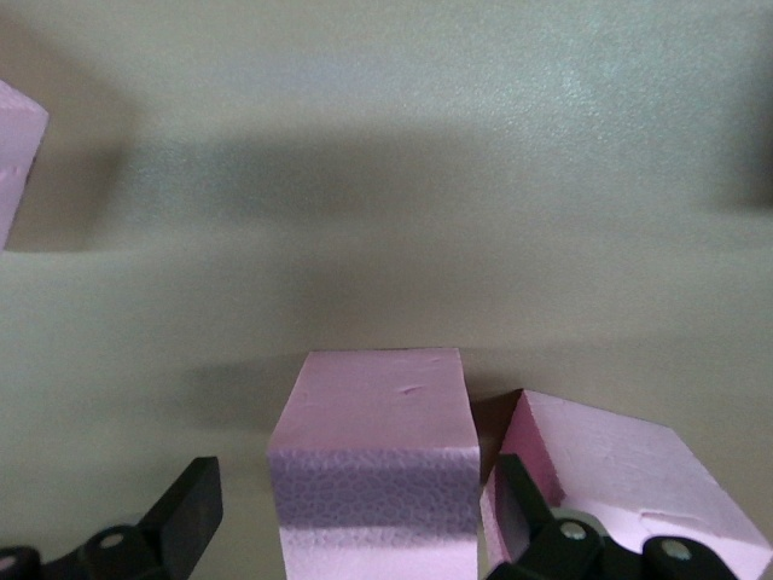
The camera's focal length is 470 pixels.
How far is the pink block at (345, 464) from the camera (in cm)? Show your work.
True size ≈ 5.7 cm
Endpoints: (269, 464), (478, 464)
Apparent size = 478 − 269 = 209 px
Depth = focal length × true size ÷ apparent size = 470 × 5.7 ÷ 209 = 12.8 cm
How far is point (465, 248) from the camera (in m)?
0.171
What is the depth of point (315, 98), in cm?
15.9
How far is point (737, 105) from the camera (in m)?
0.148
